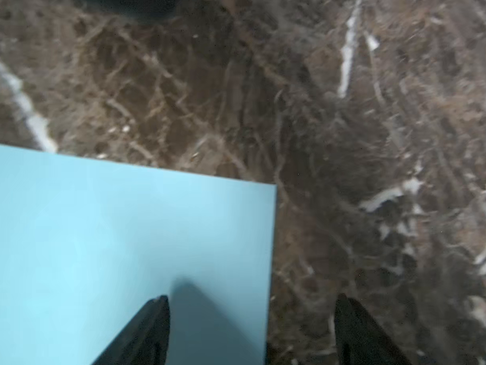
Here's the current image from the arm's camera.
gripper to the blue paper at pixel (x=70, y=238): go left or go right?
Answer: left
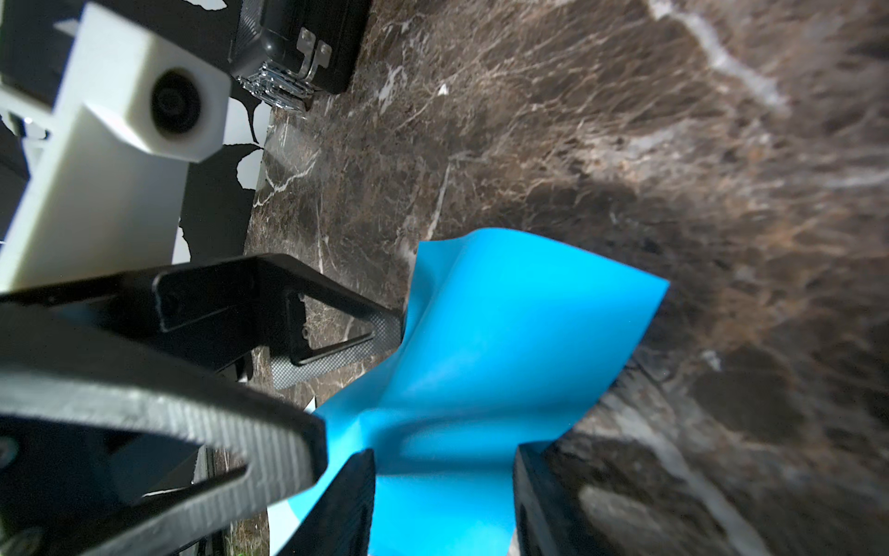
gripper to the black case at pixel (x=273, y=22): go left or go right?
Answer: left
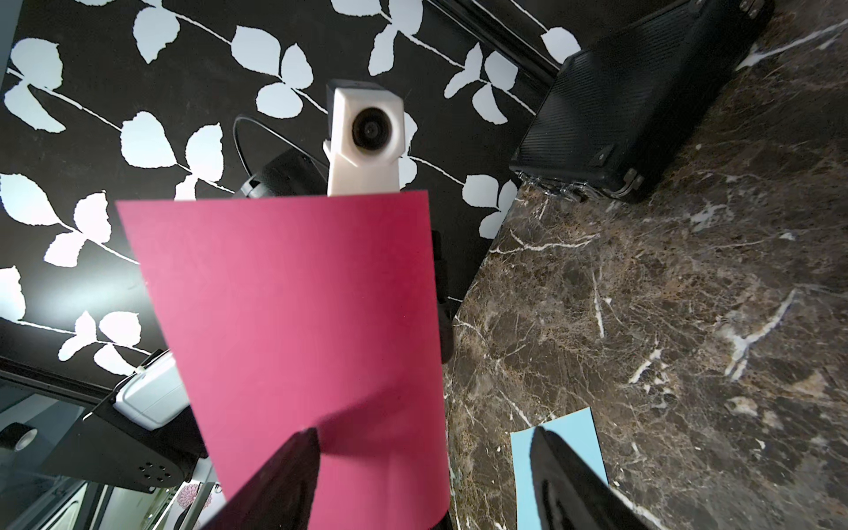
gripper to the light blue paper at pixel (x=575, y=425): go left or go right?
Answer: right
